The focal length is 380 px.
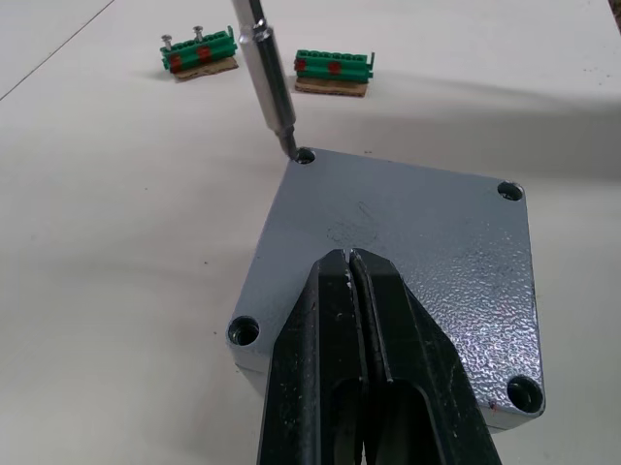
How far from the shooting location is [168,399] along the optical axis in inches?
5.57

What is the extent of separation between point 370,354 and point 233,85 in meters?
0.225

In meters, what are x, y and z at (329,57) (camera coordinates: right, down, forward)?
(0.012, -0.106, 0.233)

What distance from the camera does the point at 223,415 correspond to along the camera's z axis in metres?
0.138

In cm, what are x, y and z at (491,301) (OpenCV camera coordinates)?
(4.6, 1.8, 9.7)

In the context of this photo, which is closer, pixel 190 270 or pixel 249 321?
pixel 249 321

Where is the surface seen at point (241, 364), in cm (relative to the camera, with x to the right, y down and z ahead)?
(-1.7, 3.4, 9.6)

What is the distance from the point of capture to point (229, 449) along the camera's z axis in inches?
5.20

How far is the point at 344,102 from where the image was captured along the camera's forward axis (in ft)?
0.782

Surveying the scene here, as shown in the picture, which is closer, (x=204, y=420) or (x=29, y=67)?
(x=204, y=420)

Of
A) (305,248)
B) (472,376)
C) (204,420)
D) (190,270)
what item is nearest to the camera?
(472,376)

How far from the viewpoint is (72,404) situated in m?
0.141

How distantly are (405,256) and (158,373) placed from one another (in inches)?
4.15

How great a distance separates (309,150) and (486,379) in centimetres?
8.4

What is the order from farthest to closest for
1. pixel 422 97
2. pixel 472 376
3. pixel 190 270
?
1. pixel 422 97
2. pixel 190 270
3. pixel 472 376

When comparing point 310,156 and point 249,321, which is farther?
point 310,156

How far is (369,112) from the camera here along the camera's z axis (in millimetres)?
232

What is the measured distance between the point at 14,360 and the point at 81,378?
0.100ft

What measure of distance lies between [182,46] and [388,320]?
0.800 ft

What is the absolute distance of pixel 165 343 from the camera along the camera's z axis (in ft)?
0.504

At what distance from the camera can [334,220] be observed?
0.113 m

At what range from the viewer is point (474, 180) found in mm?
121

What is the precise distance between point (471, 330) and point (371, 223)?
0.039 m
